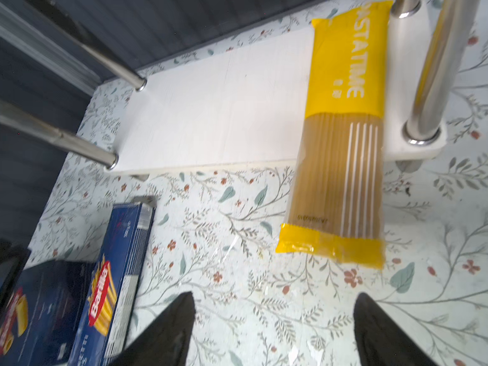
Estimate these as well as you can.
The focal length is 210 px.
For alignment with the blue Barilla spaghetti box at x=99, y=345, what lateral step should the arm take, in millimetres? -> 240 to the left
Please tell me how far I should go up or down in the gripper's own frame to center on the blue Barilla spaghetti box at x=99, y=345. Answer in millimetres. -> 232 down
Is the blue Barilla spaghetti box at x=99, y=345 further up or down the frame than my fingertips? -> down
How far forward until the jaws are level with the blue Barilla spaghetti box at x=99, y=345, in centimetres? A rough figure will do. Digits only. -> 11
